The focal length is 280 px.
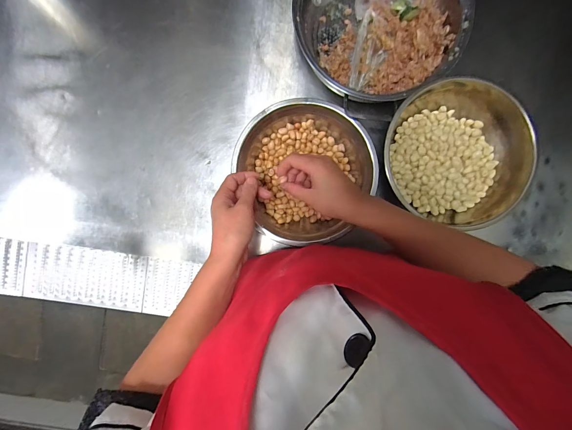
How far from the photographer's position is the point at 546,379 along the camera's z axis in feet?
0.453

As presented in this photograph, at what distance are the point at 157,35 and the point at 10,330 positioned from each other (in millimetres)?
1683

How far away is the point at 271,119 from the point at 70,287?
1421mm

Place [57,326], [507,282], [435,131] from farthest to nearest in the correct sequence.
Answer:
[57,326] → [435,131] → [507,282]

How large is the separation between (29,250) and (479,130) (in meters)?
1.773

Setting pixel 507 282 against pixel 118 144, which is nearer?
pixel 507 282

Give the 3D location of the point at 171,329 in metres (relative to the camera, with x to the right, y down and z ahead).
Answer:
(-0.128, 0.127, 0.309)

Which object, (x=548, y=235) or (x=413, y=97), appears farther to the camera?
(x=548, y=235)

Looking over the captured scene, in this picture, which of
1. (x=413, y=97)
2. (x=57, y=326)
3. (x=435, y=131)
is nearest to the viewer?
(x=413, y=97)

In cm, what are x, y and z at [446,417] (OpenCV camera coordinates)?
(8.0, 10.0, 13.7)

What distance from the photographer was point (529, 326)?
16.8 centimetres

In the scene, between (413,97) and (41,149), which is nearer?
(413,97)

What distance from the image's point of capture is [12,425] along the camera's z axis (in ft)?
4.529

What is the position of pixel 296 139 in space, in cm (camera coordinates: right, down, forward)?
(1.7, -13.1, 48.3)

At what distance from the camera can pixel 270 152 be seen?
480 millimetres

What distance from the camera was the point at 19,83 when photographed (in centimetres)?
50.9

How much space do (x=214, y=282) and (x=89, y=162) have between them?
376 mm

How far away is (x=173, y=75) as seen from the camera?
0.506 meters

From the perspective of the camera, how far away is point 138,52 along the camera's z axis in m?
0.504

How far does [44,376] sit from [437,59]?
1.988 metres

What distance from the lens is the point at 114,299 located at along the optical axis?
4.382 ft

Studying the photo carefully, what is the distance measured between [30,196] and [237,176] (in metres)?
0.463

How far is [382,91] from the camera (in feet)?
1.598
